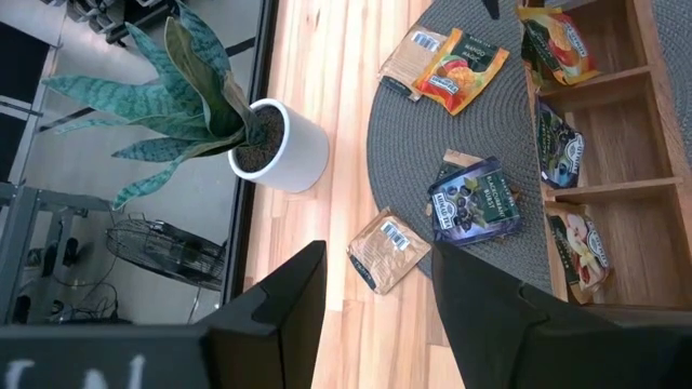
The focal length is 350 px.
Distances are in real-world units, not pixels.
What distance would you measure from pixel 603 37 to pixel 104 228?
291.8 cm

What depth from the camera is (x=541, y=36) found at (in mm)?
253

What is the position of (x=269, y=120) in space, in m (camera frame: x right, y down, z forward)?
(-0.087, -0.085, 0.385)

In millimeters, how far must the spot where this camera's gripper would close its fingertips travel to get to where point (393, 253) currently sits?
237

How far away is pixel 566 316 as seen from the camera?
61 millimetres

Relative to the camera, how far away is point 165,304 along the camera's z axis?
75.27 inches

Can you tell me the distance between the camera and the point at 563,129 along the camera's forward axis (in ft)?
0.818

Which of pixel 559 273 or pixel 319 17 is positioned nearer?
pixel 559 273

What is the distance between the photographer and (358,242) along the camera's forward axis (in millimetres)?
366

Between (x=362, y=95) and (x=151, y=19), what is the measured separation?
2.942 m

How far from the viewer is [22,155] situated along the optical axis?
3.530 meters

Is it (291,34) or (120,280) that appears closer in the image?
(291,34)

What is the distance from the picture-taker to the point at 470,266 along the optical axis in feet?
0.276

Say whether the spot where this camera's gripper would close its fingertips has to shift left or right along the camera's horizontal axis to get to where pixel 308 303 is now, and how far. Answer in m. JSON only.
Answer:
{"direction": "left", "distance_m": 0.019}

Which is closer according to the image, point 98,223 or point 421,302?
point 421,302

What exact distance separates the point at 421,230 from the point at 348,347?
0.461ft

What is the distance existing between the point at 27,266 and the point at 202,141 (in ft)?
9.336

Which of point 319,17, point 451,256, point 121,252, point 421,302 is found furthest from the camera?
point 121,252

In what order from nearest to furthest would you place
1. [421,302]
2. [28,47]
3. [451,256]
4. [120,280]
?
[451,256]
[421,302]
[120,280]
[28,47]

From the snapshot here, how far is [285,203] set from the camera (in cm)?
44.3

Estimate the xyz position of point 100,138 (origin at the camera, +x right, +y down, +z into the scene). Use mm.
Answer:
(-2047, -484, 2853)

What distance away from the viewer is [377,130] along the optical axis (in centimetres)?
38.8

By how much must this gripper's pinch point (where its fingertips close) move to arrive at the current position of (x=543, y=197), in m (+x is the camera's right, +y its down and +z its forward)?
(0.122, -0.019, 0.128)

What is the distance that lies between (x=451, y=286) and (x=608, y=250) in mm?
226

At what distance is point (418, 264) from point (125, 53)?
3398 millimetres

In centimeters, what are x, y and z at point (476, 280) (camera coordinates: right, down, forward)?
(2.8, 1.8, 7.6)

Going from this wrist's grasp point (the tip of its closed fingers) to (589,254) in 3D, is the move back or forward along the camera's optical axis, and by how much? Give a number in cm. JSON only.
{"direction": "forward", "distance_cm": 12.1}
